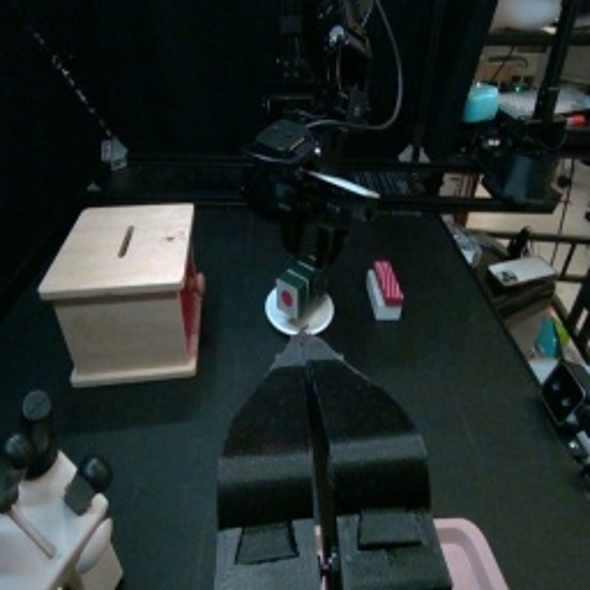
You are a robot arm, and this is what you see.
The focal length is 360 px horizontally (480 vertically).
farther object (the spot at pixel (x=84, y=134) | the spot at pixel (x=167, y=399)) ... The spot at pixel (x=84, y=134).
nearest pick (the spot at pixel (x=132, y=337), the spot at pixel (x=31, y=273)) ... The spot at pixel (x=132, y=337).
estimated depth of the spot at pixel (x=210, y=107) ... 89.9cm.
sensor-to-spot at pixel (x=549, y=194) distance ... 74.2cm.
